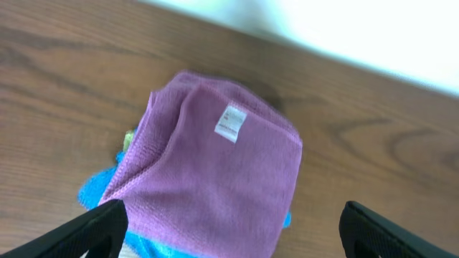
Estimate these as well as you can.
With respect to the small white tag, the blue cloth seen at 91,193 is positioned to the left in the frame.
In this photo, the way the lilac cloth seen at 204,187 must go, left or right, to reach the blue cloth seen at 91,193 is left.
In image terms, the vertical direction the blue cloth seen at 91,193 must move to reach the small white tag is up.
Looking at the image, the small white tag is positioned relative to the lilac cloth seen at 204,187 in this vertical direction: up.
